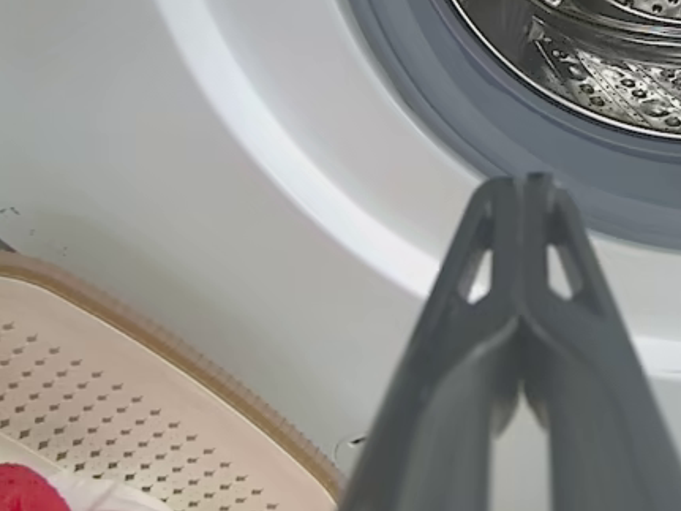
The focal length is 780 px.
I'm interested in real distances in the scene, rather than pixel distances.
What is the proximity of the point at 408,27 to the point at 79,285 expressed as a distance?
0.21m

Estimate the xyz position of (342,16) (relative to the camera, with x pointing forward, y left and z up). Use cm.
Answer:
(36.6, 0.0, 11.1)

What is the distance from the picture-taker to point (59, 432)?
51.0cm

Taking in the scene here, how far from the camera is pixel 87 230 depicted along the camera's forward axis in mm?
510

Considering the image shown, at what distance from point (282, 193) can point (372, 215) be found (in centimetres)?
5.0

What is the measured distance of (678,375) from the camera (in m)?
0.42

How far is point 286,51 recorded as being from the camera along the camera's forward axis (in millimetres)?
390

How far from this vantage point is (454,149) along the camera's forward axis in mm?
391

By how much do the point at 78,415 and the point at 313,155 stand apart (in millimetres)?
201

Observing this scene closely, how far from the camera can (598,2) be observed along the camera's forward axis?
2.265 feet

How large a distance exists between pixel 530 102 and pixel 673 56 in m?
0.35

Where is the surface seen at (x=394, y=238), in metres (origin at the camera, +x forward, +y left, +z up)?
(0.444, -0.030, 0.009)

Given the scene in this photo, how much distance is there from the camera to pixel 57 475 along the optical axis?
1.735 feet

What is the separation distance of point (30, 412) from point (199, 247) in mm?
129

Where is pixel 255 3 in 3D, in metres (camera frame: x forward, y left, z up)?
(0.378, 0.040, 0.119)

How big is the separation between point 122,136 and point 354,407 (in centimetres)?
22.7

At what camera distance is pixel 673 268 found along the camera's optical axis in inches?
15.51

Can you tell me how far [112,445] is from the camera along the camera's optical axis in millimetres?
507
